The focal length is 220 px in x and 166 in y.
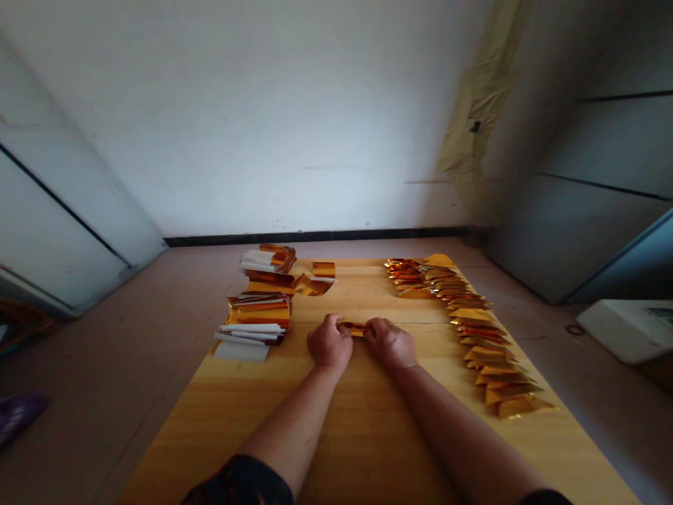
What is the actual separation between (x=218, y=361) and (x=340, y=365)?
0.787 ft

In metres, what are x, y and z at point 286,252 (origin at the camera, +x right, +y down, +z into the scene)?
(-0.150, -0.002, 0.667)

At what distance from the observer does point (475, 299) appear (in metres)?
0.516

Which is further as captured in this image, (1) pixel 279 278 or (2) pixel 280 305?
(1) pixel 279 278

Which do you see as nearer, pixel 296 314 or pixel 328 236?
pixel 296 314

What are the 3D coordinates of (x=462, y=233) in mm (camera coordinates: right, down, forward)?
(976, -199, 1686)

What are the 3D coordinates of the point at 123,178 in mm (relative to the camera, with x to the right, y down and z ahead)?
(-1393, -644, 1460)

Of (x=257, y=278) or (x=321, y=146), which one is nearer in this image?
(x=257, y=278)

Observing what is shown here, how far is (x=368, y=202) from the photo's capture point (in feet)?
5.260

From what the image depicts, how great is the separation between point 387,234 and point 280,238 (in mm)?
889

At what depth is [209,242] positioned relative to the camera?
1.855m

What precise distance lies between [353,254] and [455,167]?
982mm

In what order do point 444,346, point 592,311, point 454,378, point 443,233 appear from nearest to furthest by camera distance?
1. point 454,378
2. point 444,346
3. point 592,311
4. point 443,233

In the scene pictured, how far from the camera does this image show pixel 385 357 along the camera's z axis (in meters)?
0.367

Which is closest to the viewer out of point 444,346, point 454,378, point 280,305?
point 454,378

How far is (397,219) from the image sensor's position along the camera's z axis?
1.681m

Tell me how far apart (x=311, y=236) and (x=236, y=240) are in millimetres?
620

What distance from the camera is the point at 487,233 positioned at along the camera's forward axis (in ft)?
5.287

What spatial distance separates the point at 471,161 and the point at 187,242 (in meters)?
2.237

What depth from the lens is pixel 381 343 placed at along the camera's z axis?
0.378 m

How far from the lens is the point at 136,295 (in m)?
1.409

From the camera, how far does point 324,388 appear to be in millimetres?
325

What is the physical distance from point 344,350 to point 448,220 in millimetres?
1640
